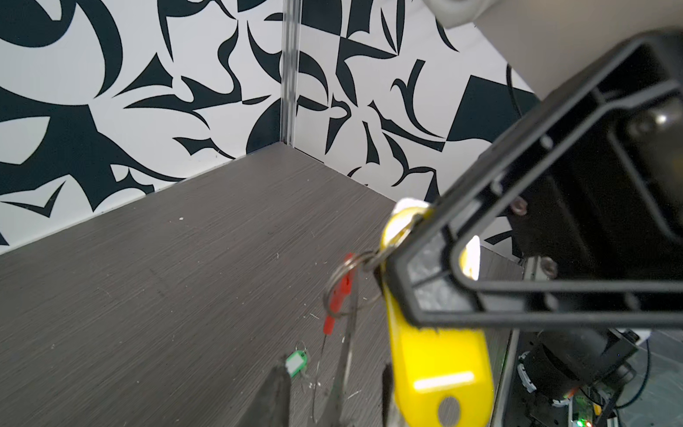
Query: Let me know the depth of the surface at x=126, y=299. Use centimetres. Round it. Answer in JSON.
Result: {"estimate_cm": 43}
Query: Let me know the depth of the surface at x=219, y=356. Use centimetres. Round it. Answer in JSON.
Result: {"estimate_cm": 39}
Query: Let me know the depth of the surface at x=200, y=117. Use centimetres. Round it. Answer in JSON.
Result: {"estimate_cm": 68}
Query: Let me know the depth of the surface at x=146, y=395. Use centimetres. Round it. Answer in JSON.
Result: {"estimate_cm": 34}
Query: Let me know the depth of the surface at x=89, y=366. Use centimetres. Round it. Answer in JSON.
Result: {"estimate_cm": 35}
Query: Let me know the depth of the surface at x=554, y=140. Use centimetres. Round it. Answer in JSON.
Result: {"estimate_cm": 7}
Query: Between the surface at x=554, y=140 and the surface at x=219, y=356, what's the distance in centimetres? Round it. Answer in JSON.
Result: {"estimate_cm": 43}
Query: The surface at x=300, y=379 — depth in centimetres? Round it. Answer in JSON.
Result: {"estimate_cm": 38}
